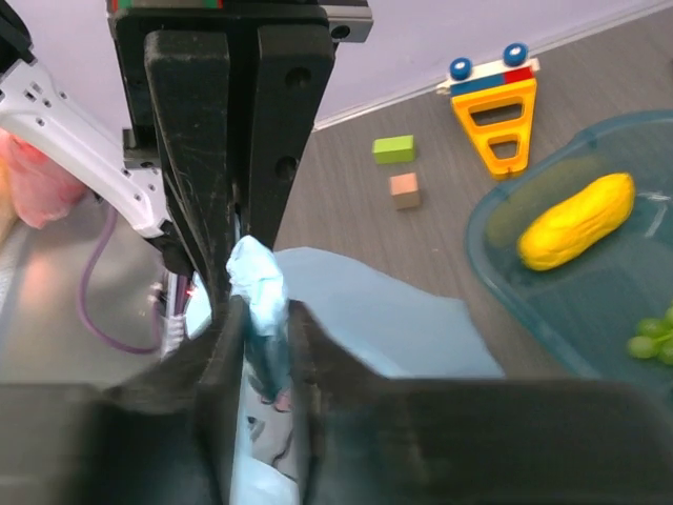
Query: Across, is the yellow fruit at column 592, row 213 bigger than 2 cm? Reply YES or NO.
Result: YES
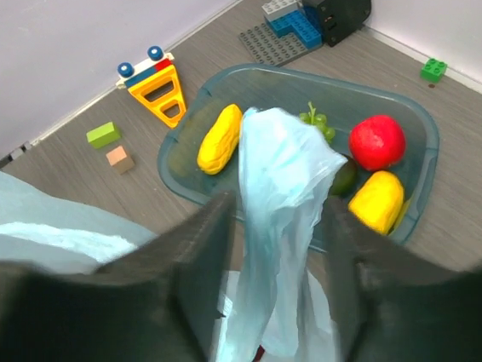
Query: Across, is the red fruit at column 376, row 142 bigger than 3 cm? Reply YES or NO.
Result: YES
